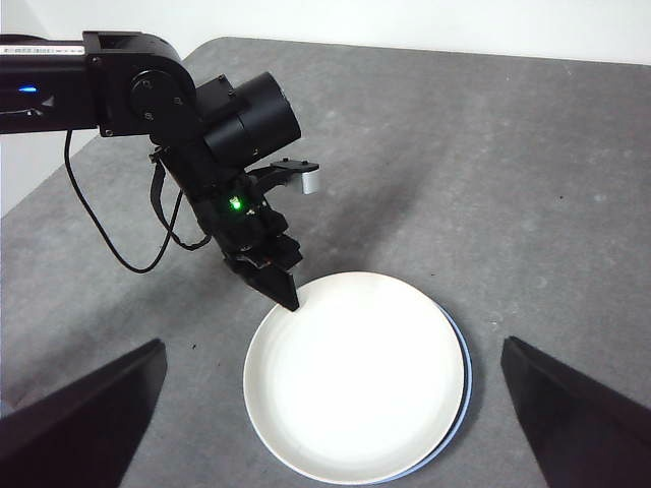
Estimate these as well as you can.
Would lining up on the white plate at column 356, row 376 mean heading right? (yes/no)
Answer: Yes
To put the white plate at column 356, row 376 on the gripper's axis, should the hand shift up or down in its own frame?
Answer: Down
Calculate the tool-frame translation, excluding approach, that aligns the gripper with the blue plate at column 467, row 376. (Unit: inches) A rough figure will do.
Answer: Right by 5 in, down by 8 in
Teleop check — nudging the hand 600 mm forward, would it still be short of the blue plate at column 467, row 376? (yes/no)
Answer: No
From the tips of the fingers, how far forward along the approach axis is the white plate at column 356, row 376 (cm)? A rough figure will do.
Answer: 27 cm
